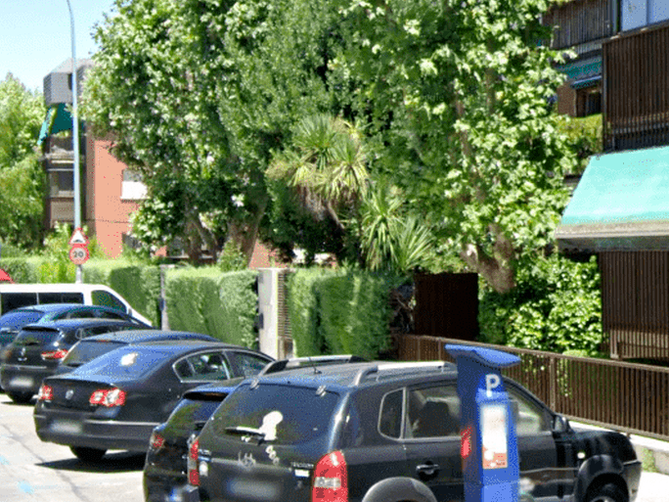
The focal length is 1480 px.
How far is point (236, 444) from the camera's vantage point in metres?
10.5

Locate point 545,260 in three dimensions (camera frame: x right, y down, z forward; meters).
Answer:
(3.27, 0.15, 22.91)

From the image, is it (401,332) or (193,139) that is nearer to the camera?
(401,332)

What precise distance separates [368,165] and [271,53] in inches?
185

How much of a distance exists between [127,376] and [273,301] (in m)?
15.3

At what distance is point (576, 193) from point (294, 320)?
1054 centimetres

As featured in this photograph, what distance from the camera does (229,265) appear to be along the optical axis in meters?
39.9

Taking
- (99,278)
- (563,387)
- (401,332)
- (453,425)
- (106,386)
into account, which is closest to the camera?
(453,425)

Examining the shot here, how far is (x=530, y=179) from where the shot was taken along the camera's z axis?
869 inches

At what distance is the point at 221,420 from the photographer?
10.9 metres

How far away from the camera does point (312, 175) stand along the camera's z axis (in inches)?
1215

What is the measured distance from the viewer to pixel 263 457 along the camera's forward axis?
10.3 m

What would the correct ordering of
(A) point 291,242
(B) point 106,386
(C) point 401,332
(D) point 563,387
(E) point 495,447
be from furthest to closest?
(A) point 291,242
(C) point 401,332
(D) point 563,387
(B) point 106,386
(E) point 495,447

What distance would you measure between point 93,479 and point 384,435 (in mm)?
7241

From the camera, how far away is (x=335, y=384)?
34.2 feet

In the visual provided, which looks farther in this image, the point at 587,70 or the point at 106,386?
the point at 587,70

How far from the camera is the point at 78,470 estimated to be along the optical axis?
686 inches

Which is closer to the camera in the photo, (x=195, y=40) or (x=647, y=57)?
(x=647, y=57)

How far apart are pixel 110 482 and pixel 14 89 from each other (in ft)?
193

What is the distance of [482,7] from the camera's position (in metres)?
21.9

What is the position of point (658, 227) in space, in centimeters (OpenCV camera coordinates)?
(409, -29, 1866)

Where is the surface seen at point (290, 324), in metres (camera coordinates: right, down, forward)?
(-0.92, 1.55, 31.15)

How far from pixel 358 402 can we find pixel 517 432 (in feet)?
5.63
